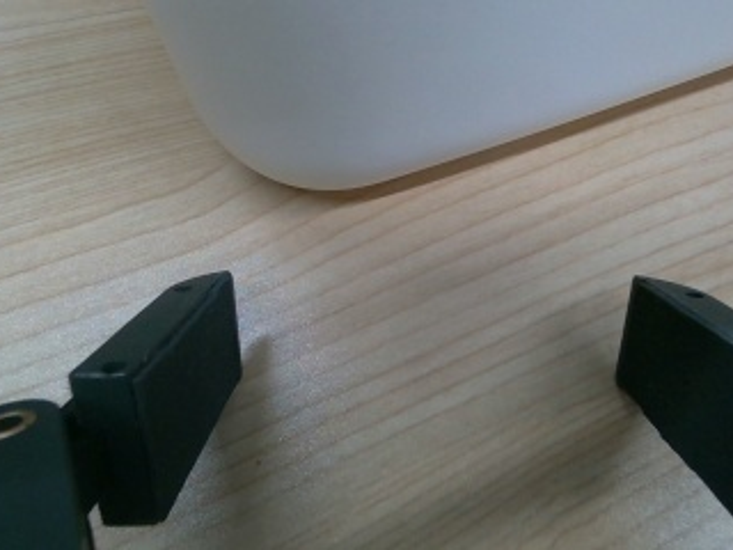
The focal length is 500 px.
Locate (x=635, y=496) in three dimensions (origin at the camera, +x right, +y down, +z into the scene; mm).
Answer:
(52, 43, 93)

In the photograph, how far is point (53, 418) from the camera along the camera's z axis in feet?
0.196

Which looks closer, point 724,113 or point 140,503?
point 140,503

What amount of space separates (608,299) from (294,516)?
8.2 centimetres

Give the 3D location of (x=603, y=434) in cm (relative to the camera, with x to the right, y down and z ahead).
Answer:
(4.8, 3.2, 9.9)

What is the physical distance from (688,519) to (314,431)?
2.88 inches

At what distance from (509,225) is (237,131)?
2.65 inches

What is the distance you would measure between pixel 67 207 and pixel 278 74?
0.073 m

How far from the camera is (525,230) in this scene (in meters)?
0.121

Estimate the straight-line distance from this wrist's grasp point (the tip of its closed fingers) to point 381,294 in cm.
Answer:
1.0

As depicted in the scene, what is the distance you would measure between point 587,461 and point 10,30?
20.6 centimetres

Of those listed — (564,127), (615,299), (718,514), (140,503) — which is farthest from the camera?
(564,127)

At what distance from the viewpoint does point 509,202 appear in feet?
0.410

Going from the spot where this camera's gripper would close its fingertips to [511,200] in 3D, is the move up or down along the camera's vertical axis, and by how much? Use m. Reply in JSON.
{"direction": "up", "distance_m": 0.027}

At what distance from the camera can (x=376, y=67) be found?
92 mm

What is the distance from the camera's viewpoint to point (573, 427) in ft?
0.327

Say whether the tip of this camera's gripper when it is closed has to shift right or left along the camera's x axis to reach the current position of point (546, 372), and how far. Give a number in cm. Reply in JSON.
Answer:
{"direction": "right", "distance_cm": 2.6}

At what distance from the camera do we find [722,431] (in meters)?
0.066

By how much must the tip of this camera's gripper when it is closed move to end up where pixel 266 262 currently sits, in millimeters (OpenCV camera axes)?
(-36, -11, 6)

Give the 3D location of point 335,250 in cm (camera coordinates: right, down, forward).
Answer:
(-0.7, -0.6, 12.0)

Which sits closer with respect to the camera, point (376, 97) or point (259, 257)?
point (376, 97)

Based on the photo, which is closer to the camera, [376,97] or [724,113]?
[376,97]

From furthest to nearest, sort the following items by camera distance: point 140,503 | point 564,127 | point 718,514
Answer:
point 564,127
point 718,514
point 140,503

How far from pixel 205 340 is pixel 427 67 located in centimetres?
6.5

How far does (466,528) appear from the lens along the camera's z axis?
0.092 metres

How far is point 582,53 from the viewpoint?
0.107 meters

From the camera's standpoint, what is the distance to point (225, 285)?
0.287ft
